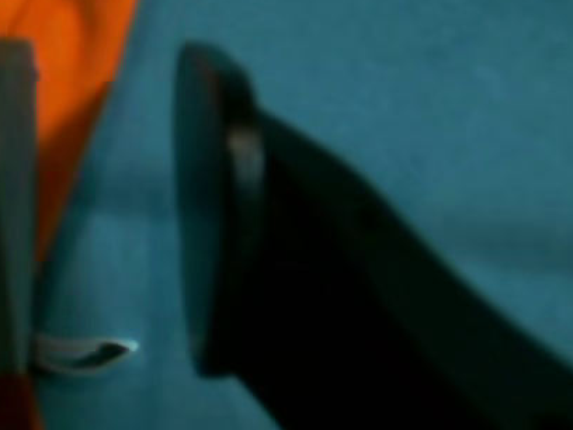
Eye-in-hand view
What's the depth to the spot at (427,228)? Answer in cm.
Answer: The camera is 14.8 centimetres from the spot at (427,228).
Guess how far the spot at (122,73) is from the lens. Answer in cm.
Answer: 14.0 centimetres, roughly.
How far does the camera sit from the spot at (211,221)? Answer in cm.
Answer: Somewhere near 9.2 centimetres.
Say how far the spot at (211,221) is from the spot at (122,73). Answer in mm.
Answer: 59 millimetres
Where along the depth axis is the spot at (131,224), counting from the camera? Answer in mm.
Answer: Around 143 millimetres.
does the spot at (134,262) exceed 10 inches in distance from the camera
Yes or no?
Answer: No
